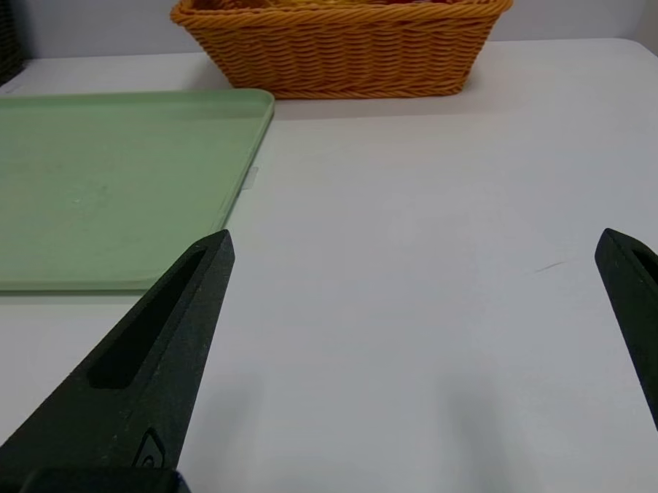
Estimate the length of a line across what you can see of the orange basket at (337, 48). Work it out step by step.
Actual size ≈ 24.3 cm
Edges: (204, 49), (480, 49)
Size in the image = 480 − 204 = 276 px
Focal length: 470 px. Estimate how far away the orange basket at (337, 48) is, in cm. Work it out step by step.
Distance = focal length × actual size ÷ size in the image = 470 × 24.3 ÷ 276 = 41.4 cm
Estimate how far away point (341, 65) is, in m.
0.427
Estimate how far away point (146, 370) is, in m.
0.075
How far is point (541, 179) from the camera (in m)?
0.335
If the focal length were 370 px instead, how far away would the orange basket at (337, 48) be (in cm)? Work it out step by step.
Distance = focal length × actual size ÷ size in the image = 370 × 24.3 ÷ 276 = 32.6 cm
